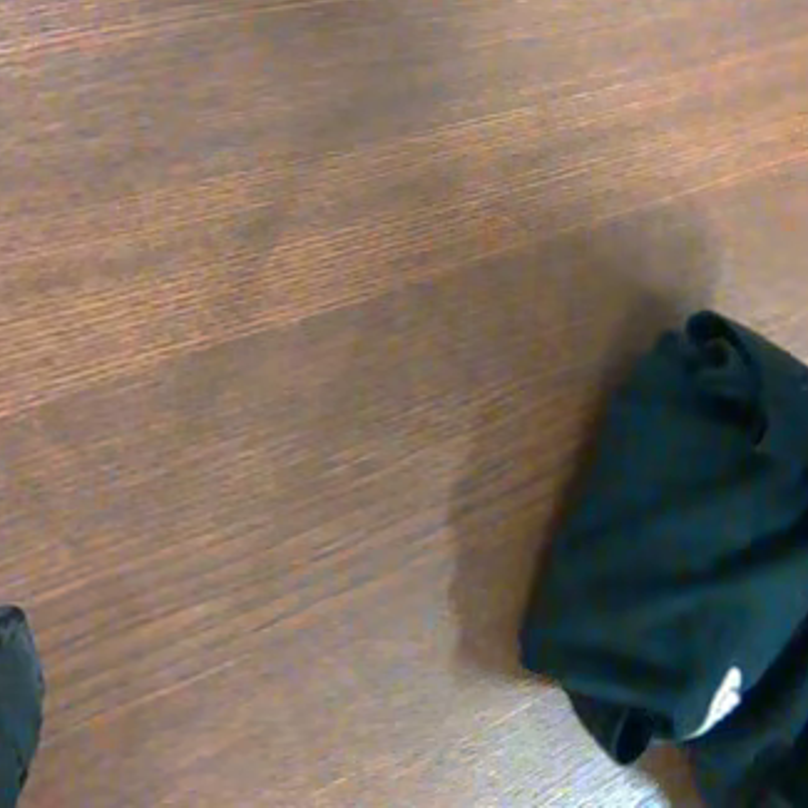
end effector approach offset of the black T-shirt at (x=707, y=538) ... 16.1 cm
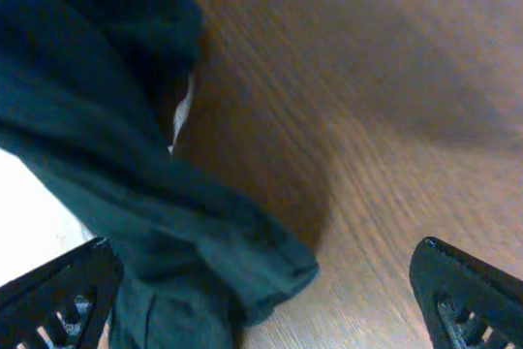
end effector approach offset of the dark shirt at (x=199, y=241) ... 7.7 cm
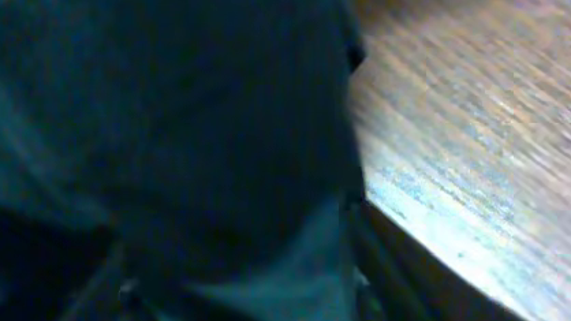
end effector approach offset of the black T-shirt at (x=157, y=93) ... 0.6 cm
